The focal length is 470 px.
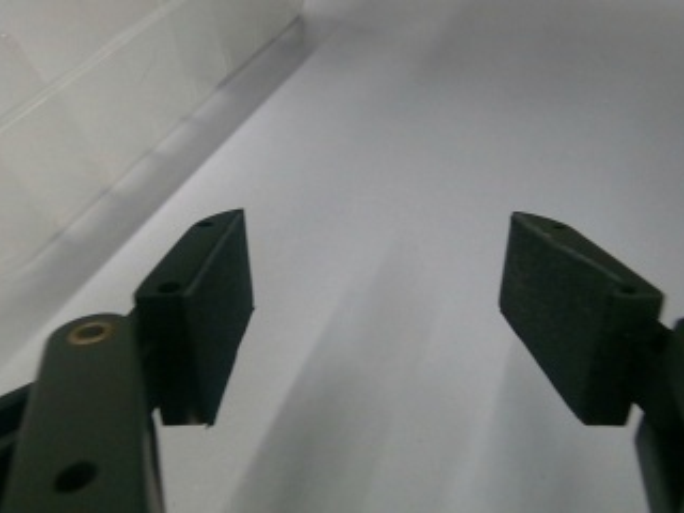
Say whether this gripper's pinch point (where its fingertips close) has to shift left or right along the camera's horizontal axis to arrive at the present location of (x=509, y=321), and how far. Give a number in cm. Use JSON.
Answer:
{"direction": "right", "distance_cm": 2.9}

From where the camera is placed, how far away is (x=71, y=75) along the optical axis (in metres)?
0.143

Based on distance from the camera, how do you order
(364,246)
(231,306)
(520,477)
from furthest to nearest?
(364,246) → (520,477) → (231,306)

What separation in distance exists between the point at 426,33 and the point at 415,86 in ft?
0.163

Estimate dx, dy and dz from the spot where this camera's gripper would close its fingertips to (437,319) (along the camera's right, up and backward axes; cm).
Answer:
(1.9, -1.8, -3.7)

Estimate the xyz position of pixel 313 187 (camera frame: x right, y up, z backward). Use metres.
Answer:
(-0.011, 0.027, -0.183)

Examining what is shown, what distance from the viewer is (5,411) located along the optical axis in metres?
0.067

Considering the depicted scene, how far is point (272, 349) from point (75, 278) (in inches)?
2.94

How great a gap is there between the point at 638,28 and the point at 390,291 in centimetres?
22.0

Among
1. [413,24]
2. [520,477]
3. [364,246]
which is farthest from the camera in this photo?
[413,24]

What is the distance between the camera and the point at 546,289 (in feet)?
0.304

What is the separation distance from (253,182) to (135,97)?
0.052m

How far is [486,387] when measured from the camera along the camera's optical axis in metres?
0.135

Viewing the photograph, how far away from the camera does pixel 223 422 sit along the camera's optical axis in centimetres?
13.0

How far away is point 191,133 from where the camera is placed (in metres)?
0.202

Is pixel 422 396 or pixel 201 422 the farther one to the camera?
pixel 422 396

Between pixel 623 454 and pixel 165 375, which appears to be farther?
pixel 623 454

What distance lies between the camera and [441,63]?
232 millimetres

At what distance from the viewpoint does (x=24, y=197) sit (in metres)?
0.149

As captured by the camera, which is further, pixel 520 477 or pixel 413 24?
pixel 413 24

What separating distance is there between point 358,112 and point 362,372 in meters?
0.124

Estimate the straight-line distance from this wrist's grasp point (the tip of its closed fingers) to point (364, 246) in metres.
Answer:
0.055

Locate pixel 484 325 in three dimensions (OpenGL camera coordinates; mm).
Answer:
(45, -22, -147)

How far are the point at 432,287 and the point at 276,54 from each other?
0.507 ft

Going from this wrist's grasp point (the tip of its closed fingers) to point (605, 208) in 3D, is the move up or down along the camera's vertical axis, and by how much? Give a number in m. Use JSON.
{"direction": "up", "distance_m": 0.020}

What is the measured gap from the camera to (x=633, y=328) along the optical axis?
0.075 m

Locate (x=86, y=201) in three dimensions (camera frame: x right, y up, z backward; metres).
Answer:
(-0.096, 0.021, -0.175)
